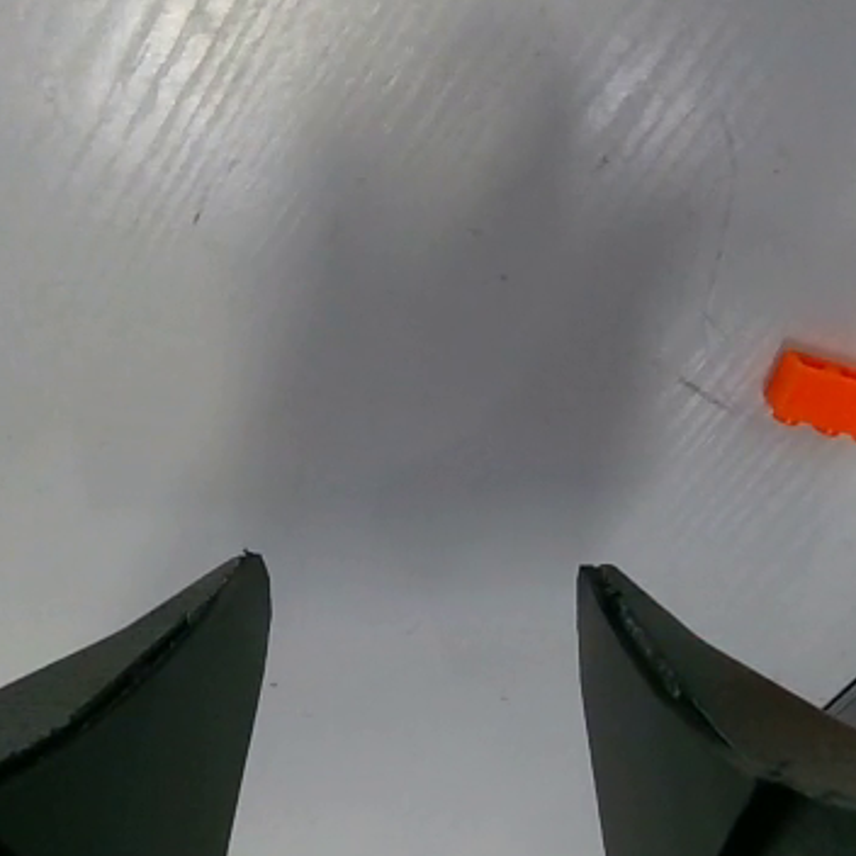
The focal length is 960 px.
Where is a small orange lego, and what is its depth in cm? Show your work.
Position in the image: (820, 392)
Edges: (831, 434), (852, 364)
Size in pixels = √((852 - 831)² + (434 - 364)²) = 73 px
True size ≈ 1.3 cm
Distance = focal length · true size / size in pixels = 960 · 1.3 / 73 = 17.1 cm
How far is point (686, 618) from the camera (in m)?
0.193
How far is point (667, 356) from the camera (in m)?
0.166
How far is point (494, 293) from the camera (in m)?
0.160
